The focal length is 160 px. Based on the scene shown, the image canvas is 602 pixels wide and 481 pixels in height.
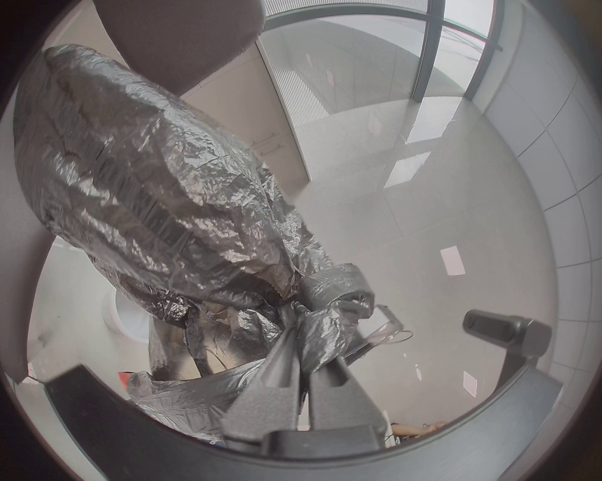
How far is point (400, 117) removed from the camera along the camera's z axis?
40.98 inches

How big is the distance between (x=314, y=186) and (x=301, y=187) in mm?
93

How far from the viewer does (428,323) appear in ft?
2.394

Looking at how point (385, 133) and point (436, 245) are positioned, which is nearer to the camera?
point (436, 245)

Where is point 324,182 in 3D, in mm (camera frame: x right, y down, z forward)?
(161, -393, 1049)

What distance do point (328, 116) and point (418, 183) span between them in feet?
2.990

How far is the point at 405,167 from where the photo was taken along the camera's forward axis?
94.7 cm

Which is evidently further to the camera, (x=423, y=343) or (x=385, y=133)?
(x=385, y=133)

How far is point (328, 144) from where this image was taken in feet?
3.636

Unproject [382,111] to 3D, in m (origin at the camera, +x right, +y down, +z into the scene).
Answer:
(0.712, -1.130, 1.086)

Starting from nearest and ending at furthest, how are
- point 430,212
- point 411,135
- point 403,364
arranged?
point 403,364, point 430,212, point 411,135

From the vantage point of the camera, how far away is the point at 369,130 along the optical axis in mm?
1067

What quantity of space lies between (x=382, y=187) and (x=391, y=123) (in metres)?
0.652

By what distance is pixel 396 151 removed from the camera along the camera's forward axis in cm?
98.4

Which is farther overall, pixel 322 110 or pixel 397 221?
pixel 322 110

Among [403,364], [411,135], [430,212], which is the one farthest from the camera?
[411,135]

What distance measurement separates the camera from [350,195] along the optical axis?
99.2cm

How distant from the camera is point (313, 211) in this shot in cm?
102.3

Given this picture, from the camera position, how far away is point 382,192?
37.43 inches

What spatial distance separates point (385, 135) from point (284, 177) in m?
0.862

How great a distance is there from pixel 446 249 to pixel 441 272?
0.145 m

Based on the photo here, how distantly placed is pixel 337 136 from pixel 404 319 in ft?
4.385

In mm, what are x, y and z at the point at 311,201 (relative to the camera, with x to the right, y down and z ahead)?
(67, -255, 1040)
